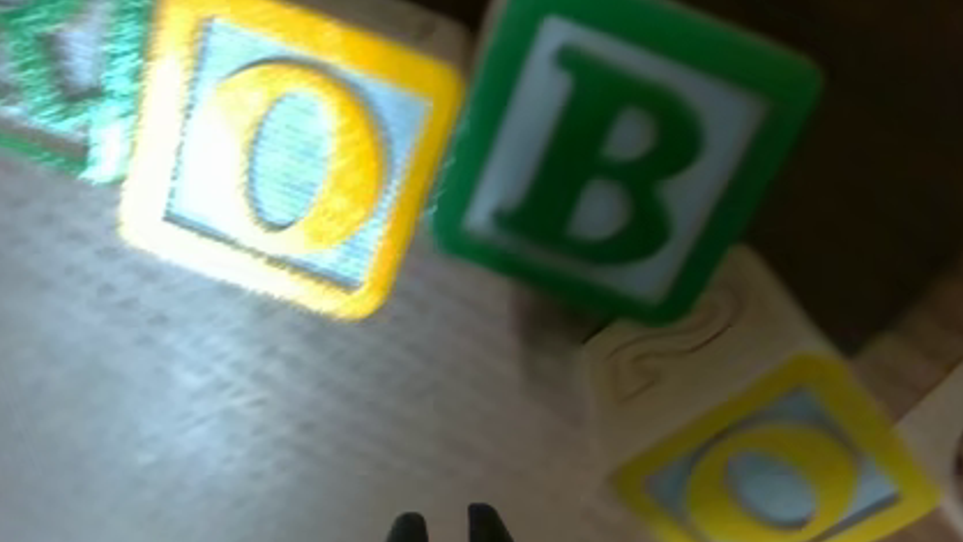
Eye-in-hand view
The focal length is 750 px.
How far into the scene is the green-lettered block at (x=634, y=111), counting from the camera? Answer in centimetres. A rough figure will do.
7 centimetres from the camera.
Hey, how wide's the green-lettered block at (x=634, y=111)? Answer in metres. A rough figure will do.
I'd put it at 0.03 metres.
